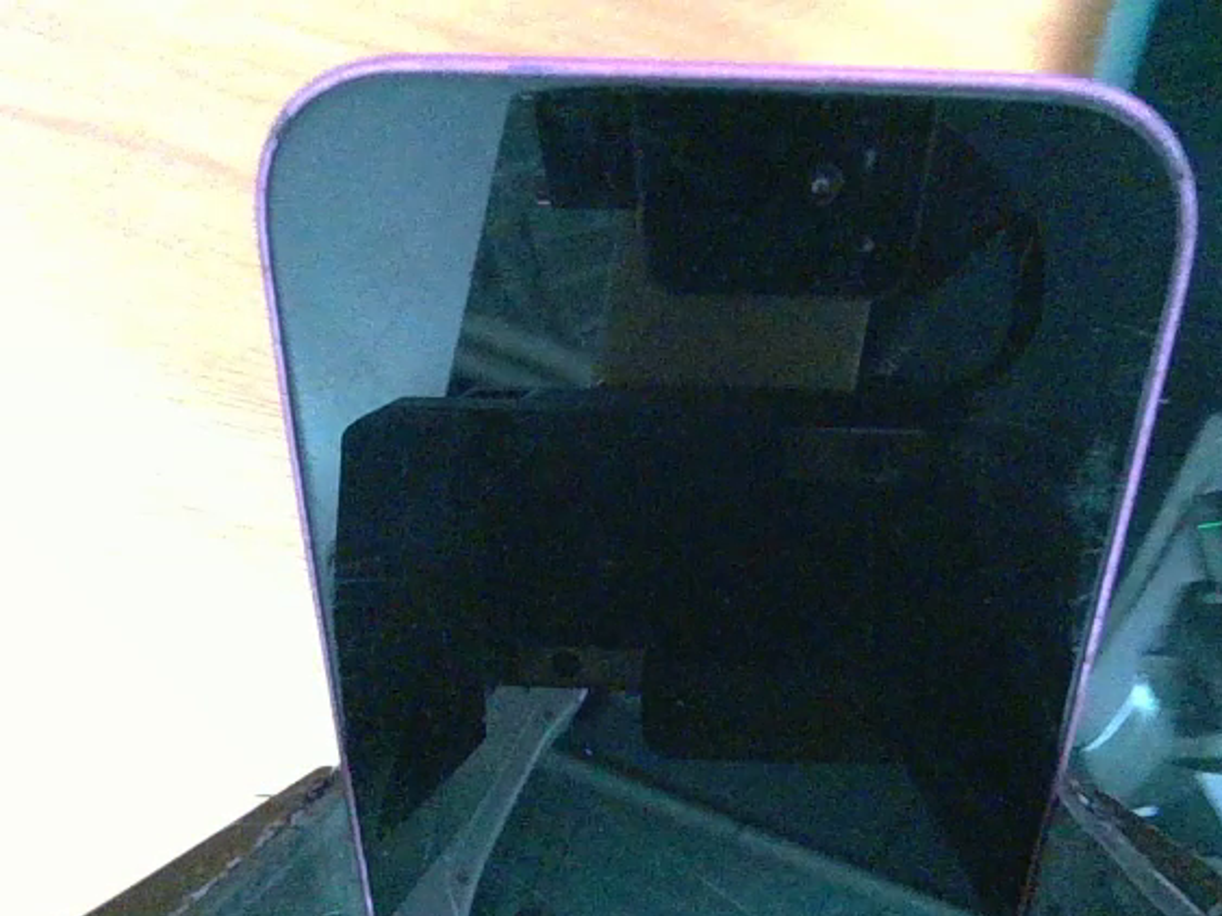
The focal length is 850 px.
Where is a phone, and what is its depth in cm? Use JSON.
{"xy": [710, 385], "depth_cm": 7.0}
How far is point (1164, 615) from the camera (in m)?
0.13
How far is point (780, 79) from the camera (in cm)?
6.2
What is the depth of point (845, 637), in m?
0.08
